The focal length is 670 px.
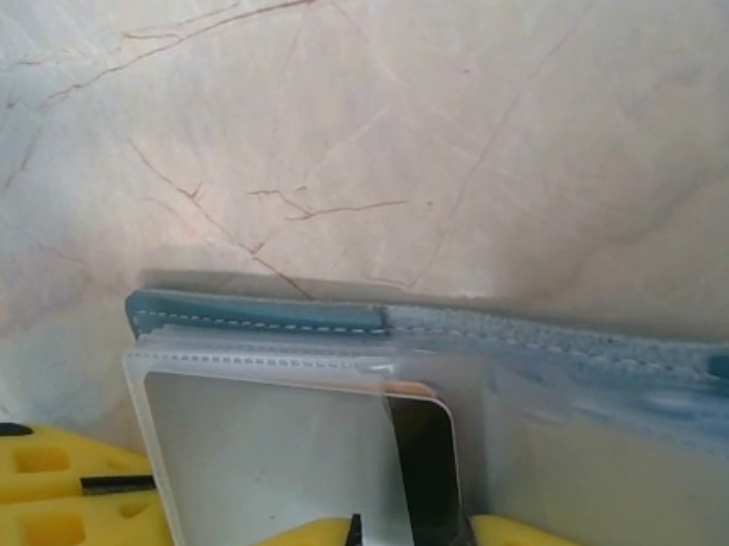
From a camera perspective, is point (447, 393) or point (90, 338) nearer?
point (447, 393)

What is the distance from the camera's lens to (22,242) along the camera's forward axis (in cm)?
14.8

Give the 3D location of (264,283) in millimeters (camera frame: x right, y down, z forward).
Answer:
(-16, 2, 109)

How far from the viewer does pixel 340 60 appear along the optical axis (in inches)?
3.45

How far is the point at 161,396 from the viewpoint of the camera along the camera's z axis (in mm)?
113

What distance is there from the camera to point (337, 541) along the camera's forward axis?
8.0cm

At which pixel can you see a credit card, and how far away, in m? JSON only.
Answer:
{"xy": [428, 458], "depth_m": 0.090}

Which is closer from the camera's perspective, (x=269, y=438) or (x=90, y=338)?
(x=269, y=438)

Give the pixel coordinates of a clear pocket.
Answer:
(269, 453)

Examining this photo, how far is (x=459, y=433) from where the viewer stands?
0.087m

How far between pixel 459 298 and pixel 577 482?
0.091ft

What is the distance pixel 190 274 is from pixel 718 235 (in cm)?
8.5

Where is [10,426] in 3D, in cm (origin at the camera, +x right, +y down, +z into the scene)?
(-7.6, 3.3, 14.4)

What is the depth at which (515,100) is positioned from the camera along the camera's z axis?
7.6cm

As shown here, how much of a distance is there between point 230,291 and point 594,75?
0.069 metres

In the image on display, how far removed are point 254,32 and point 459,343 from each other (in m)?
0.051

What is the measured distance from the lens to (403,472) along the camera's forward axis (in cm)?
9.3

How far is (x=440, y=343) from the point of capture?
8.9cm

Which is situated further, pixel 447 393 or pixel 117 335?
pixel 117 335
